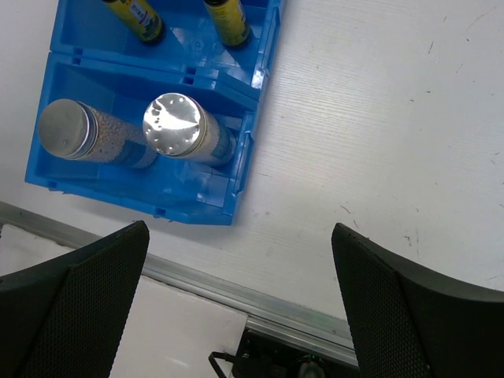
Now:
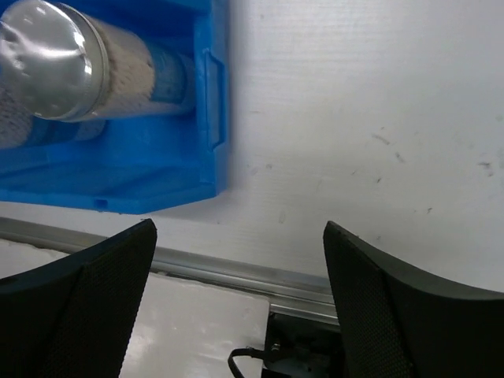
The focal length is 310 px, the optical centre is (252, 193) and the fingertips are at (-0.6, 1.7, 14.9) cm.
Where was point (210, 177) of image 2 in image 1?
[231, 211]
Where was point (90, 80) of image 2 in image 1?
[196, 139]
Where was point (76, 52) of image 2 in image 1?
[195, 124]
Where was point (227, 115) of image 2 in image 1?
[248, 173]
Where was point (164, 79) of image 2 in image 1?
[220, 144]
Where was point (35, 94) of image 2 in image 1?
[160, 139]
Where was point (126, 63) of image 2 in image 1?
[210, 132]
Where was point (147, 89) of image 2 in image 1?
[213, 148]
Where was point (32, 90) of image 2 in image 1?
[159, 136]
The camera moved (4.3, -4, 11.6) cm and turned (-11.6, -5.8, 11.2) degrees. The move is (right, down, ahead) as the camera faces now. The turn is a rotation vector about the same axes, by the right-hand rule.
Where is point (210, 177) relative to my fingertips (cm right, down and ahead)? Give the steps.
In image 1: (231, 211)
Lens distortion: small
Corrected for the turn = (231, 211) rotated by (11.6, 5.8, -11.2) degrees = (260, 149)
Disparity in x = 260 - 210 = 50 px
Pixels from centre = 260 - 252 = 8 px
Depth = (focal length · move right - pixels from centre · move ahead) / disparity = (310 · 4.3 - 8 · 11.6) / 50 = (1333 - 92.8) / 50 = 1240.2 / 50 = 24.8 cm
Right of the camera = (x - centre x) · depth / focal length = (210 - 252) · 24.8 / 310 = -3.4 cm
Down from the camera = (y - centre y) · depth / focal length = (177 - 193) · 24.8 / 310 = -1.3 cm
From the fingertips = (right, down, depth) - fingertips = (-3.4, -1.3, 24.8) - (-0.6, 1.7, 14.9) = (-2.8, -3.0, 9.9) cm
Between the fingers? no
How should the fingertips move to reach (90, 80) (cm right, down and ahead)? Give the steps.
In image 1: (196, 139)
Lens distortion: small
Corrected for the turn = (196, 139) rotated by (11.6, 5.8, -11.2) degrees = (210, 82)
Disparity in x = 210 - 90 = 120 px
Pixels from centre = 210 - 252 = -42 px
Depth = (focal length · move right - pixels from centre · move ahead) / disparity = (310 · 4.3 - (-42) · 11.6) / 120 = (1333 - (-487.2)) / 120 = 1820.2 / 120 = 15.2 cm
Right of the camera = (x - centre x) · depth / focal length = (90 - 252) · 15.2 / 310 = -7.9 cm
Down from the camera = (y - centre y) · depth / focal length = (80 - 193) · 15.2 / 310 = -5.5 cm
From the fingertips = (right, down, depth) - fingertips = (-7.9, -5.5, 15.2) - (-0.6, 1.7, 14.9) = (-7.3, -7.2, 0.3) cm
Between the fingers? no
